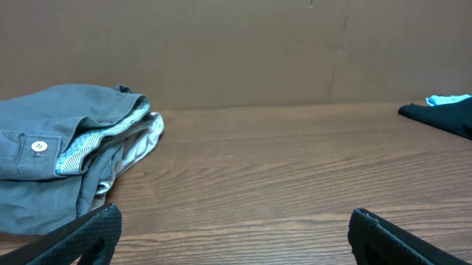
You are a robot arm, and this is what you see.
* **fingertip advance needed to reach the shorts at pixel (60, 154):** 173 mm
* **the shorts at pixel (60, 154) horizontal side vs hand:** left
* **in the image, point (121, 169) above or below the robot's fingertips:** above
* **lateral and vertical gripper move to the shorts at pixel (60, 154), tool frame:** left by 212 mm, down by 76 mm
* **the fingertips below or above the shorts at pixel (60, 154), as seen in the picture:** below
